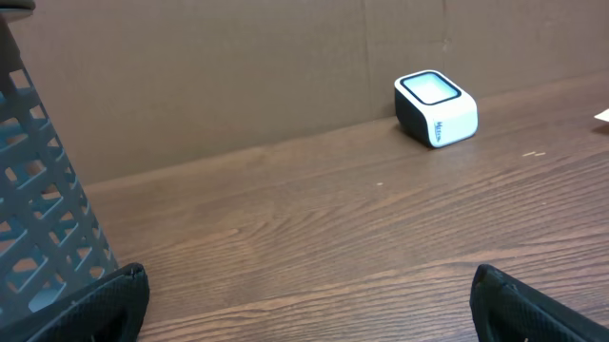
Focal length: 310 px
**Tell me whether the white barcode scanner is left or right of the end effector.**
right

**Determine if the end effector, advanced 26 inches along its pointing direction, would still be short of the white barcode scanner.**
no

